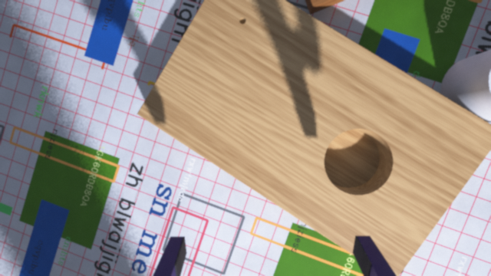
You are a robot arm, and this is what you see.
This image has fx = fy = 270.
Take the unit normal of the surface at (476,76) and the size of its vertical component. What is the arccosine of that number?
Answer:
90 deg.
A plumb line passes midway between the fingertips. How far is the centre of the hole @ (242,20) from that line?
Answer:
0.136 meters.
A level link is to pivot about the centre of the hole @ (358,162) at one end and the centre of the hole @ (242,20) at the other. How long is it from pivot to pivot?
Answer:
0.125 meters.
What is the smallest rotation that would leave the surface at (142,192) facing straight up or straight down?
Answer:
0 deg.
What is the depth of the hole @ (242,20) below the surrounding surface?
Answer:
0.003 meters.
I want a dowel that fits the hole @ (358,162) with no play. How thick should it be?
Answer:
0.045 meters.
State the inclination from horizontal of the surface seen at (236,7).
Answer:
0 deg.
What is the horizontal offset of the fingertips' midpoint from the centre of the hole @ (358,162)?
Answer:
0.071 meters.
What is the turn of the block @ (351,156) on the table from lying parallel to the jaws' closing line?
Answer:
33 deg.
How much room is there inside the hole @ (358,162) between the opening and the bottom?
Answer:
0.023 meters.
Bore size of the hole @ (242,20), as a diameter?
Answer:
0.004 meters.
